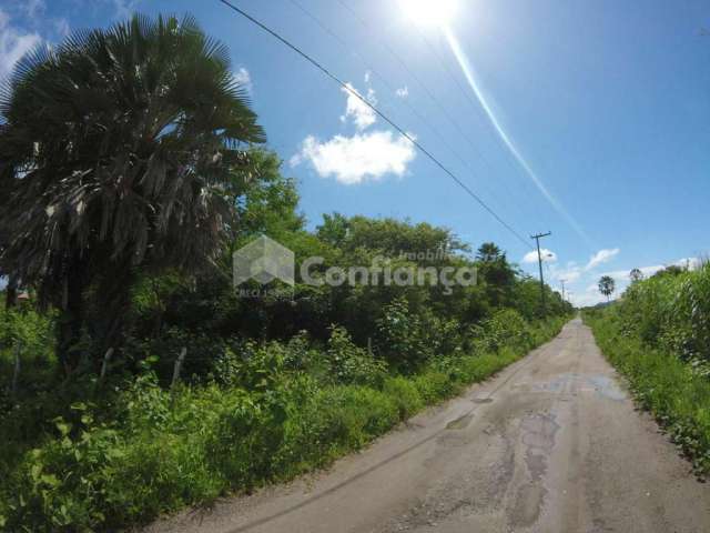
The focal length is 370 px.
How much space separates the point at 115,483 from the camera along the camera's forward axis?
365cm

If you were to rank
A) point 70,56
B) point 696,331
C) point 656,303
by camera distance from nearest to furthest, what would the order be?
point 70,56 → point 696,331 → point 656,303

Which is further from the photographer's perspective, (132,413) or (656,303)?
(656,303)

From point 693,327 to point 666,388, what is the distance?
7.73 ft

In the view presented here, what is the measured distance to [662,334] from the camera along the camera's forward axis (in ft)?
33.6

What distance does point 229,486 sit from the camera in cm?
418

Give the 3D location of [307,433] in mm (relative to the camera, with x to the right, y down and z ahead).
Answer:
(-654, 2315, 5145)

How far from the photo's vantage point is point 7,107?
6.43 meters

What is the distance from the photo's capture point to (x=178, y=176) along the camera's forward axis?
21.2 ft

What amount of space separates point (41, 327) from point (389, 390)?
39.4 feet

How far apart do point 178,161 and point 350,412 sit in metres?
5.29

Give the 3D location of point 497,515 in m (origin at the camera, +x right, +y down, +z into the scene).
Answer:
(1.40, 2.44, 3.63)

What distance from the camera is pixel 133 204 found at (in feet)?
20.0

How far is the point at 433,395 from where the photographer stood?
8.21 meters

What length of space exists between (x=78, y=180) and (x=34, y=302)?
2650 millimetres

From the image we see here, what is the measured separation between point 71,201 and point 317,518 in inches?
221

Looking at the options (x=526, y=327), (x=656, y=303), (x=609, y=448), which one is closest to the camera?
(x=609, y=448)

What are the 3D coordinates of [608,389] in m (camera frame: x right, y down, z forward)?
(6.03, 2.92, 8.83)

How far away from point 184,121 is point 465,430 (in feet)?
24.9

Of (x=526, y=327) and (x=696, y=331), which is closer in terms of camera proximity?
(x=696, y=331)

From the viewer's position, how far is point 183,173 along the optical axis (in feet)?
21.6

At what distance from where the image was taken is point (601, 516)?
356 centimetres

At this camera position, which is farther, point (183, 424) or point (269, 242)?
point (269, 242)
